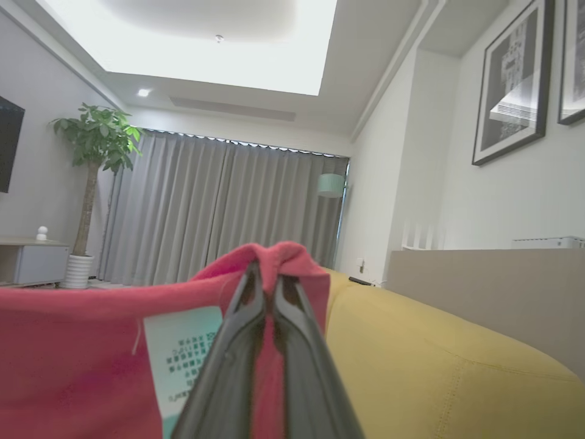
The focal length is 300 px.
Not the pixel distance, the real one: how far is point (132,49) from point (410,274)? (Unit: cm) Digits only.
329.0
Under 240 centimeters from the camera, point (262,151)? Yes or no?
No
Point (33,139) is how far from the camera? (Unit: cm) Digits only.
251.1
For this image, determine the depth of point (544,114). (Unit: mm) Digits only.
1163
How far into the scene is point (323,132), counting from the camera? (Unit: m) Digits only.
3.858
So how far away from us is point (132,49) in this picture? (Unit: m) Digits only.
2.978
